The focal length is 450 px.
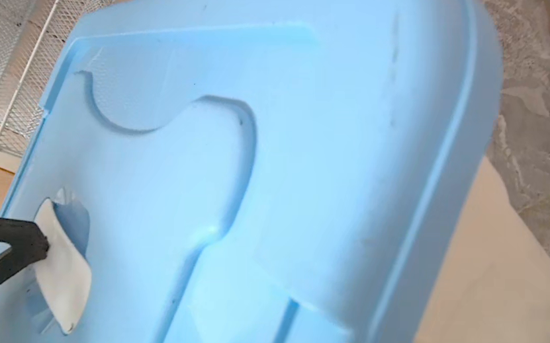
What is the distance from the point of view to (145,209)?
141mm

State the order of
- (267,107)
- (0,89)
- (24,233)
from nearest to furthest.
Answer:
(267,107)
(24,233)
(0,89)

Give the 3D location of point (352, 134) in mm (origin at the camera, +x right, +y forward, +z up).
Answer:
(14, 81, 6)

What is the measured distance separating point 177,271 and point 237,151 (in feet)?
0.108

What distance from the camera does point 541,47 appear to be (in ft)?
0.840

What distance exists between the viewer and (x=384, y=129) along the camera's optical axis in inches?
3.02

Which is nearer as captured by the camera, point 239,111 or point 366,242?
point 366,242

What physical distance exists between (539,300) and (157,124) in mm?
164

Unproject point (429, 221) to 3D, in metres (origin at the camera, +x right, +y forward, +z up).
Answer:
(0.026, 0.073, -0.008)

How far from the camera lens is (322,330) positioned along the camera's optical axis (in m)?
0.074

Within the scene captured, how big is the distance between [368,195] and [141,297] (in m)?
0.078

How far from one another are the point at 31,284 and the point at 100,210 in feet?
0.220

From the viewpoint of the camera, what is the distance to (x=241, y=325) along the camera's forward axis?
0.089 meters

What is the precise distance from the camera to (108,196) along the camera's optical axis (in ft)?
0.556

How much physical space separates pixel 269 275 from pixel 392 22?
5.1cm

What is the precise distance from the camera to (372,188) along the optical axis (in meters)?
0.075

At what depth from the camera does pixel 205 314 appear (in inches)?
3.97

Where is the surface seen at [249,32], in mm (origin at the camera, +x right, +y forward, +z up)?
(-7, 126, 36)

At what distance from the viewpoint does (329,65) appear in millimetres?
93

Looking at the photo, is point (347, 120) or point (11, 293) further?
point (11, 293)

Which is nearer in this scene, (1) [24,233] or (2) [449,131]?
(2) [449,131]

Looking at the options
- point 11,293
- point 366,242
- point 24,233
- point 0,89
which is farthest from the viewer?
point 0,89
